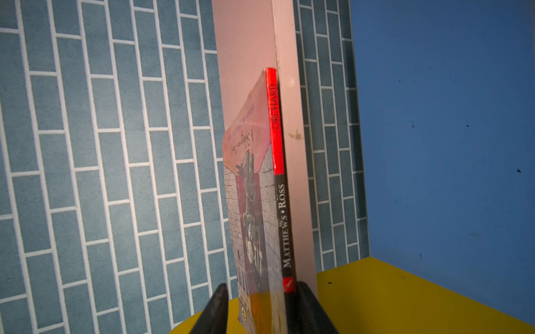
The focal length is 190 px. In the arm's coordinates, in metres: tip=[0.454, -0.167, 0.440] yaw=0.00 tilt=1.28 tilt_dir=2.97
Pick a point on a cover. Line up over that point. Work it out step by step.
Cover: pixel (253, 153)
Where the gripper would land: (277, 280)
Error right in the picture ≈ -0.036 m
Error up in the picture ≈ 0.057 m
Picture right, in the arm's axes = (cos(yaw), sin(yaw)) = (cos(0.00), sin(0.00)) = (1.000, 0.000)
Picture up, in the arm's axes = (-sin(yaw), cos(yaw)) = (0.000, 1.000)
Move = error right × picture right + error up × picture up = -0.036 × (1.000, 0.000) + 0.057 × (0.000, 1.000) = (-0.036, 0.057) m
Target = tip + move = (0.454, -0.167) + (-0.036, 0.057) = (0.418, -0.110) m
Length of the move = √((-0.036)² + 0.057²) = 0.067 m
Lined up to begin with (within 0.02 m)? 0.067 ≥ 0.02, so no
